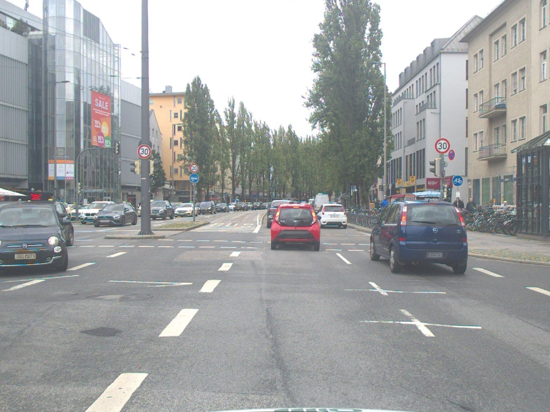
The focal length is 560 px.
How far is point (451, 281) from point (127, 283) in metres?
6.37

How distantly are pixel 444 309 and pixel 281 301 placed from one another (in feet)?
8.06

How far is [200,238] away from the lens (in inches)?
884

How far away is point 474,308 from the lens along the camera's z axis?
317 inches

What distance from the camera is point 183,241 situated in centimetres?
2064

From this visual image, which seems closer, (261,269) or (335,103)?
(261,269)

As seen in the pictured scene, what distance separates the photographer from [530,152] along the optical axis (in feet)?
72.8

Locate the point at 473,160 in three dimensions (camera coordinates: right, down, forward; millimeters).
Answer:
(20601, -4468, 56957)

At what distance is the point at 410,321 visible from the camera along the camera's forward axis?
726 cm

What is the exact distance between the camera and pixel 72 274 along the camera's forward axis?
1189cm

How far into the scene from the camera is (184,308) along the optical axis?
26.3ft

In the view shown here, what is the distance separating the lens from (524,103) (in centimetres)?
4542

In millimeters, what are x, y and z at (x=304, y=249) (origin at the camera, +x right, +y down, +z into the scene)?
(953, 1332, 17730)

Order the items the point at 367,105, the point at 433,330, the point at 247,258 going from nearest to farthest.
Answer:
the point at 433,330
the point at 247,258
the point at 367,105

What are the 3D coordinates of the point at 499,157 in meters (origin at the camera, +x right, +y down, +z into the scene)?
(20.62, -4.21, 50.37)

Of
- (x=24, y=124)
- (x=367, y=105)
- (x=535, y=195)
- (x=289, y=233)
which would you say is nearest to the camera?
(x=289, y=233)

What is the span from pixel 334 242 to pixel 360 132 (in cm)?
4153

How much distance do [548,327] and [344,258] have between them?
8.36 meters

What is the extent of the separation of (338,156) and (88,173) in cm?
3195

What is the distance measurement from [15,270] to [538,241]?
17.0 m

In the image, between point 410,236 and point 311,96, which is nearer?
point 410,236

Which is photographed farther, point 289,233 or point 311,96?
point 311,96

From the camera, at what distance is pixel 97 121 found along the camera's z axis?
7340 centimetres
